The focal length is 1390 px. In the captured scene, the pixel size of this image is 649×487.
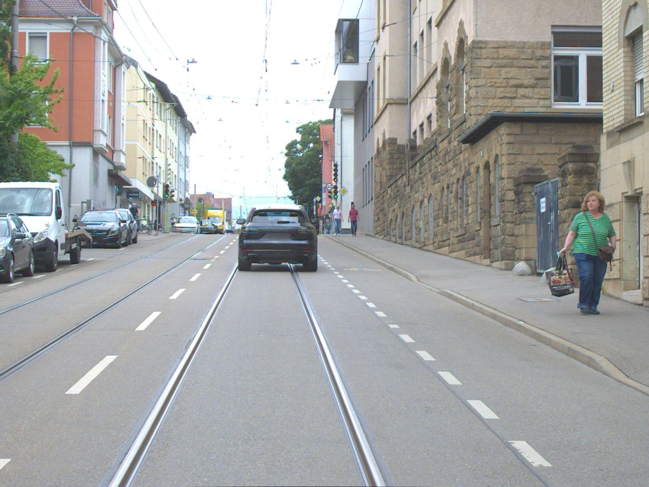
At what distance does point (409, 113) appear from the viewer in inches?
2548

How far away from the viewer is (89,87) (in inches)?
2869

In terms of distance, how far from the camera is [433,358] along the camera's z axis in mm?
14832

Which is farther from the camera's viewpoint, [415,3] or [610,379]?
[415,3]

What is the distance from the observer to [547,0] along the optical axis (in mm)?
38469

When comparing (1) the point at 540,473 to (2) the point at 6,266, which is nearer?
(1) the point at 540,473

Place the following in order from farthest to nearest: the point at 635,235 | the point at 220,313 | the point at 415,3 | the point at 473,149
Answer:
the point at 415,3, the point at 473,149, the point at 635,235, the point at 220,313

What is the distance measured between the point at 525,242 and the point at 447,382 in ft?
67.8

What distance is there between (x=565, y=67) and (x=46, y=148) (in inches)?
1062

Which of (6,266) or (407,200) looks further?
(407,200)

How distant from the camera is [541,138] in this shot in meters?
33.1

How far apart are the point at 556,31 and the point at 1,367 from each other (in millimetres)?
27663

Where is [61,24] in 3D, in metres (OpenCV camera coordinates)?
(-13.83, -11.42, 72.88)

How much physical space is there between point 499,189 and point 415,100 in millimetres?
28935

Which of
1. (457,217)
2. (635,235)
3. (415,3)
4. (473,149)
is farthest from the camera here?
(415,3)

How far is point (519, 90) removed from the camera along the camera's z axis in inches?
1508

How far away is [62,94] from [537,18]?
26.8 m

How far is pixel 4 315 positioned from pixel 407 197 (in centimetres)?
4242

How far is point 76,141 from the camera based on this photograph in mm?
72791

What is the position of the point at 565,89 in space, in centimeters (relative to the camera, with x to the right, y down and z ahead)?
(668, -422, 3863)

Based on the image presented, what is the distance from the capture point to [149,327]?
18003 mm

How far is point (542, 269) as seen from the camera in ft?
99.1

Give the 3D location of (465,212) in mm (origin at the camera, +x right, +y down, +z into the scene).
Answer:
(4252, -936, 41956)
